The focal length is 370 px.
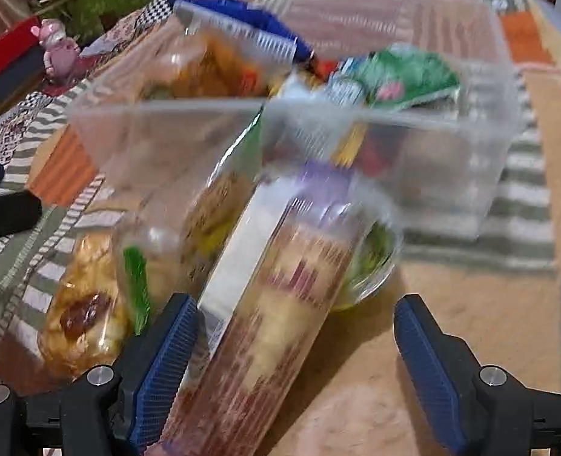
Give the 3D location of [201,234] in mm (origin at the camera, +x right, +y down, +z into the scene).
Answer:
(-28, 2, 133)

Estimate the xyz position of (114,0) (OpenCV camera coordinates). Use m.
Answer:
(-0.760, -1.006, 1.337)

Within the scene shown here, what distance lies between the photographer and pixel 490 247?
0.534 feet

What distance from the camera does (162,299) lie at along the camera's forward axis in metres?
0.13

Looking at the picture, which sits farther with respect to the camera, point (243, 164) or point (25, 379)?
point (25, 379)

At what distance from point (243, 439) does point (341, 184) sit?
0.09 m

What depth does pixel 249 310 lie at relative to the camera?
116 millimetres

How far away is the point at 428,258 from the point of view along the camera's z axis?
168 millimetres

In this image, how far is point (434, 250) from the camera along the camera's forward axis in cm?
17.0

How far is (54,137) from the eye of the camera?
41.7cm

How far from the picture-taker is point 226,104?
6.19 inches

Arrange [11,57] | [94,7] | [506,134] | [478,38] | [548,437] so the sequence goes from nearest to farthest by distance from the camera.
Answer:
[548,437] → [506,134] → [478,38] → [11,57] → [94,7]

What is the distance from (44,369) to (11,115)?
942mm

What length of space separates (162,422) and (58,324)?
9.8 centimetres

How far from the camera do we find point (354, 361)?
140mm

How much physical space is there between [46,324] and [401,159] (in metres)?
0.18

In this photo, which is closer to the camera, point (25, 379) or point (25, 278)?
point (25, 379)

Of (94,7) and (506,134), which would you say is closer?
(506,134)

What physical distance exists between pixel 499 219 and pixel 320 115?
110 millimetres

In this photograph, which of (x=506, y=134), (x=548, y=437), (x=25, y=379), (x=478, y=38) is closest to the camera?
(x=548, y=437)

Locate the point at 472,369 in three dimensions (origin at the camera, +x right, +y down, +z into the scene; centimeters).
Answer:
(4.5, 3.4, 7.6)

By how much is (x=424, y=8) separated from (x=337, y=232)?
200 mm

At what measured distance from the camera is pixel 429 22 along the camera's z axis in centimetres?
22.1
